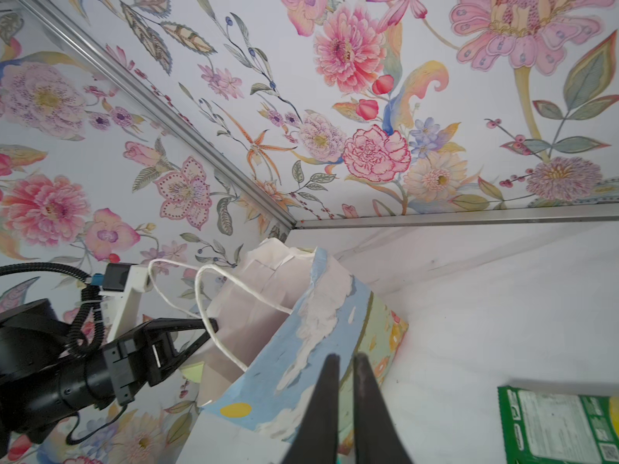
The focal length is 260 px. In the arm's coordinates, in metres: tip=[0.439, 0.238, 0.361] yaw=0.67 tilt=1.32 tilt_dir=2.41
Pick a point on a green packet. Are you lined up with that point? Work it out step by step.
Green packet: at (581, 429)
Where the gripper would land, going straight down: (511, 458)
Gap right in the image: about 0.078 m
Gap up in the image: about 0.015 m
Image right, in the arm's axes = (cos(yaw), sin(yaw)) = (cos(0.67), sin(0.67)) = (0.784, 0.621)
Image up, in the arm's axes = (-sin(yaw), cos(yaw)) = (-0.621, 0.784)
Move = gap right * image right + gap up * image up = 0.078 * (0.784, 0.621) + 0.015 * (-0.621, 0.784) = (0.052, 0.060) m
Goal = tip + move = (0.439, 0.238) + (0.052, 0.060) = (0.491, 0.298) m
Distance to move = sqrt(0.052^2 + 0.060^2) = 0.079 m
Lined up (within 0.02 m)? 0.079 >= 0.02, so no
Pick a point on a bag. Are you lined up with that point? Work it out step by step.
Bag: at (341, 321)
Where the gripper would land, going straight down: (511, 458)
Gap right in the image: about -0.108 m
Gap up in the image: about 0.111 m
Image right, in the arm's axes = (cos(yaw), sin(yaw)) = (cos(0.67), sin(0.67)) = (0.784, 0.621)
Image up, in the arm's axes = (-sin(yaw), cos(yaw)) = (-0.621, 0.784)
Move = gap right * image right + gap up * image up = -0.108 * (0.784, 0.621) + 0.111 * (-0.621, 0.784) = (-0.154, 0.020) m
Goal = tip + move = (0.439, 0.238) + (-0.154, 0.020) = (0.285, 0.258) m
Distance to move = sqrt((-0.154)^2 + 0.020^2) = 0.155 m
Lined up (within 0.02 m)? 0.155 >= 0.02, so no
